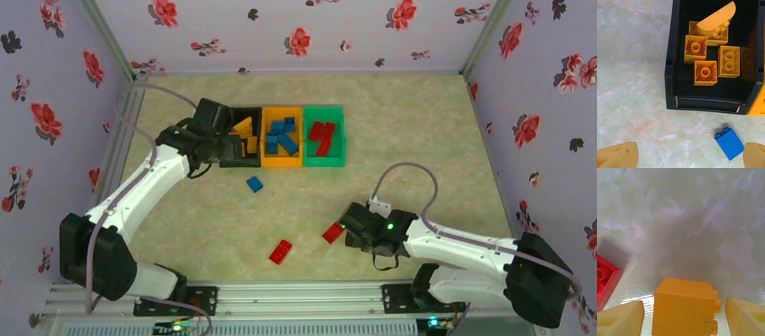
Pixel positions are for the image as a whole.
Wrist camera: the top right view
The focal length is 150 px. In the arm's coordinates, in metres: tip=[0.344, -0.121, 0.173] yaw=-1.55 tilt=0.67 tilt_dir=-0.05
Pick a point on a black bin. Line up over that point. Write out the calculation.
Black bin: at (669, 78)
Where the gripper would land: (685, 125)
Offset right in the picture: about -0.021 m
Offset up in the picture: about 0.060 m
Picture right, in the arm's axes = (cos(yaw), sin(yaw)) = (cos(-1.55), sin(-1.55)) = (0.021, -1.000)
Picture up, in the arm's axes = (-sin(yaw), cos(yaw)) = (1.000, 0.021)
Move = offset right * picture right + offset up * picture up = -0.021 * (0.021, -1.000) + 0.060 * (1.000, 0.021) = (0.060, 0.022) m
Goal = tip + move = (0.344, -0.121) + (0.060, 0.022) = (0.404, -0.099) m
Distance to move = sqrt(0.060^2 + 0.022^2) = 0.064 m
Already lined up (within 0.02 m)? 0.064 >= 0.02, so no
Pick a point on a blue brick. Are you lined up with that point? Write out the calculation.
Blue brick: at (729, 143)
Where the gripper would land: (685, 125)
Offset right in the picture: about 0.070 m
Offset up in the picture: about -0.025 m
Picture right, in the arm's axes = (cos(yaw), sin(yaw)) = (cos(-1.55), sin(-1.55)) = (0.021, -1.000)
Picture up, in the arm's axes = (-sin(yaw), cos(yaw)) = (1.000, 0.021)
Move = offset right * picture right + offset up * picture up = 0.070 * (0.021, -1.000) + (-0.025) * (1.000, 0.021) = (-0.024, -0.071) m
Goal = tip + move = (0.344, -0.121) + (-0.024, -0.071) = (0.320, -0.192) m
Distance to move = sqrt((-0.024)^2 + (-0.071)^2) = 0.075 m
Lined up (within 0.02 m)? 0.075 >= 0.02, so no
